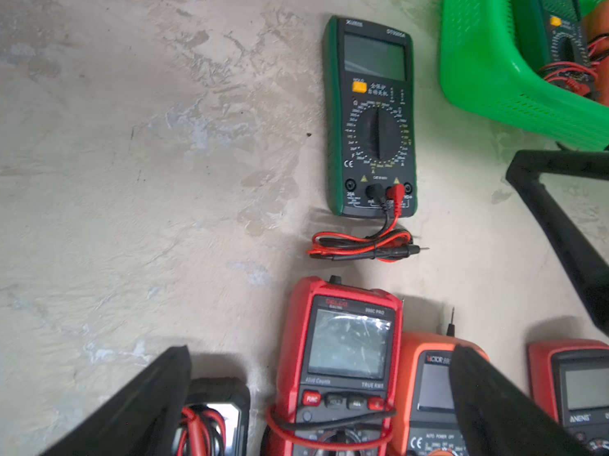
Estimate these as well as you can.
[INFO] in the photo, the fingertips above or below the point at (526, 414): above
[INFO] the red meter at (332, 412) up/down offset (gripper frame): 0.102 metres down
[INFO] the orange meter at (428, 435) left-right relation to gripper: right
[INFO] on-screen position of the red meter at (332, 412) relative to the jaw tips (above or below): below
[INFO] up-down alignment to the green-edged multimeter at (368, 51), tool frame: 0.092 metres up
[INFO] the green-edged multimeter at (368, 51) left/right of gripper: right
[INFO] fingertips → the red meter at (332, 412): 0.109 metres
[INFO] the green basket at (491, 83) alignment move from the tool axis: 0.148 metres right, 0.069 metres up
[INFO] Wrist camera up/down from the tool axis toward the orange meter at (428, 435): down
